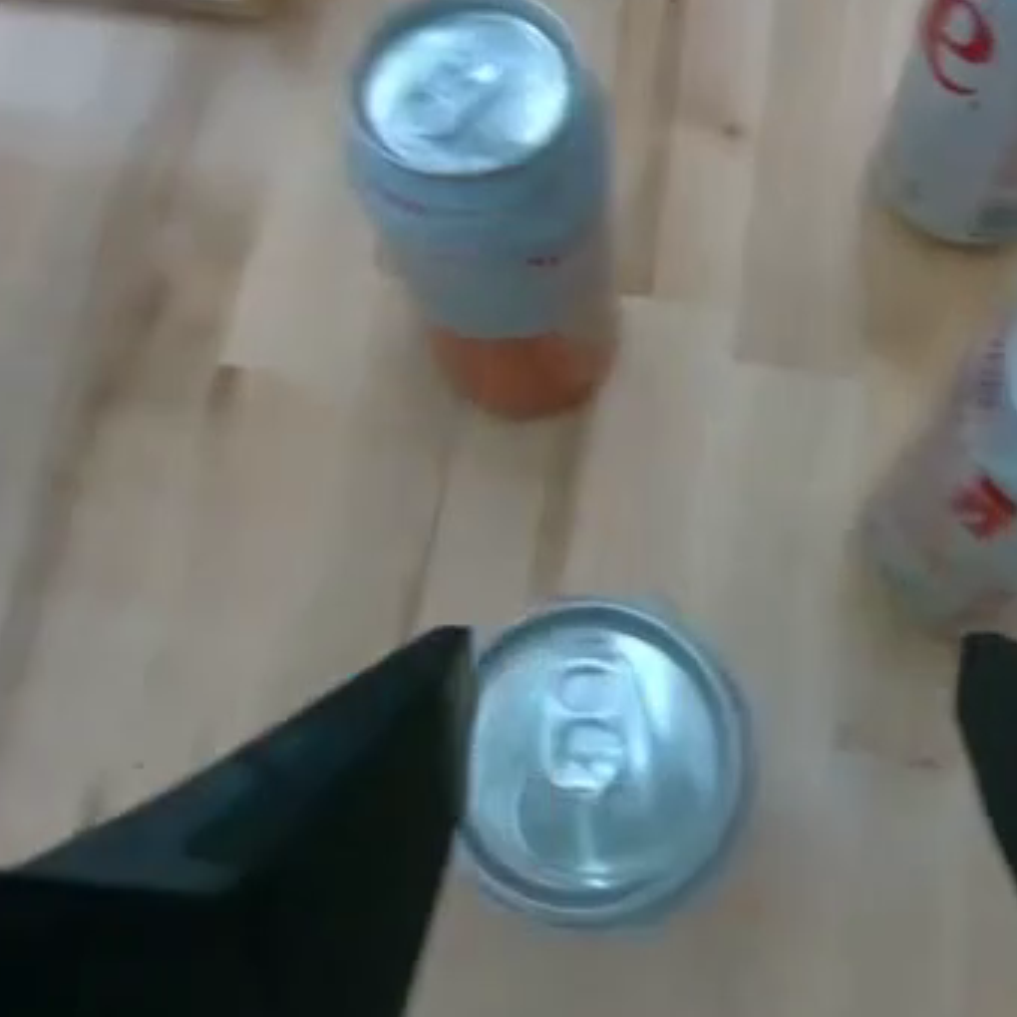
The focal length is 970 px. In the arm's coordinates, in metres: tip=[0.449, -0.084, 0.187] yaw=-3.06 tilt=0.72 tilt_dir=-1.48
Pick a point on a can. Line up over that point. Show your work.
Can: at (575, 761)
Spot straight below the gripper: (691, 751)
Gap right in the picture ≈ -0.020 m
Gap up in the picture ≈ -0.001 m
Picture right, in the arm's axes = (cos(yaw), sin(yaw)) = (cos(-3.06), sin(-3.06)) = (-0.997, -0.082)
Picture up, in the arm's axes = (-sin(yaw), cos(yaw)) = (0.082, -0.997)
Move = gap right * picture right + gap up * picture up = -0.020 * (-0.997, -0.082) + (-0.001) * (0.082, -0.997) = (0.020, 0.003) m
Target = tip + move = (0.449, -0.084) + (0.020, 0.003) = (0.469, -0.081) m
Distance to move = sqrt(0.020^2 + 0.003^2) = 0.02022 m
Lined up already (within 0.02 m)? 0.02022 >= 0.02, so no
